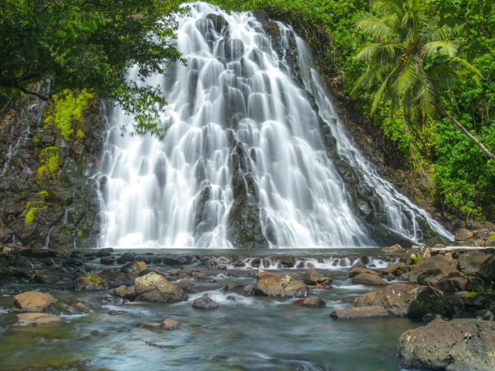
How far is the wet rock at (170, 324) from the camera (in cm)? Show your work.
Opposite edges: (160, 324), (179, 324)
Real size: about 35.4 cm
Size in the image = 179 - 160 = 19 px
Focal length: about 450 px
Distance from the camera = focal length * real size / size in the image = 450 * 35.4 / 19 = 838.4 cm
